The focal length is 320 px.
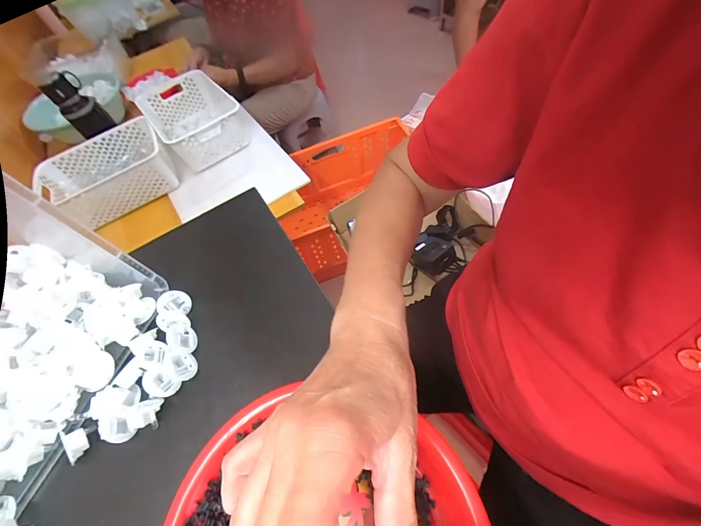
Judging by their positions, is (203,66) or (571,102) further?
(203,66)

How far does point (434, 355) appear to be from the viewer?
45.4 cm

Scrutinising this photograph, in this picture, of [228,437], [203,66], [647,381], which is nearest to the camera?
[647,381]

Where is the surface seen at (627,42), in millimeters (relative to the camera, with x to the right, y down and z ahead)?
(136, -108, 157)

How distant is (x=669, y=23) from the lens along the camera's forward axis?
0.481ft

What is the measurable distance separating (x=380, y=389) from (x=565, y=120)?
189 millimetres

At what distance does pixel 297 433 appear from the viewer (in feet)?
0.463

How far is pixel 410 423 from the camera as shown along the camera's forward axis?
0.543ft

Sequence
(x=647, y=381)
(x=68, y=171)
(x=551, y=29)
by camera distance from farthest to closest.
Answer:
1. (x=68, y=171)
2. (x=647, y=381)
3. (x=551, y=29)

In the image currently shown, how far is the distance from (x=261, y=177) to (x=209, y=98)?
0.386 meters

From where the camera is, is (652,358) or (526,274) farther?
(526,274)

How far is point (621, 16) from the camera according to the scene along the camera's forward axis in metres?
0.153

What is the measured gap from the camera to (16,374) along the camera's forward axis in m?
0.311

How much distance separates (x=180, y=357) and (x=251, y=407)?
10.3cm

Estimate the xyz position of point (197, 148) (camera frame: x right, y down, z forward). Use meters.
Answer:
(-0.388, -0.290, 0.810)

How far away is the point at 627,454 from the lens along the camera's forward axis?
237 mm

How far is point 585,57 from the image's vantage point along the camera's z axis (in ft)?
0.552

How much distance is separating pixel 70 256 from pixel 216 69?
1.003m

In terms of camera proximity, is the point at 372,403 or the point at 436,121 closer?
the point at 372,403

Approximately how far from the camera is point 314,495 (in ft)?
0.404

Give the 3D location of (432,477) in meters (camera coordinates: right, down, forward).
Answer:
(0.062, 0.163, 0.242)

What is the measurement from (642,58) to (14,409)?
1.722 feet

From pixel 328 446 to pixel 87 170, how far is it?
1.054m
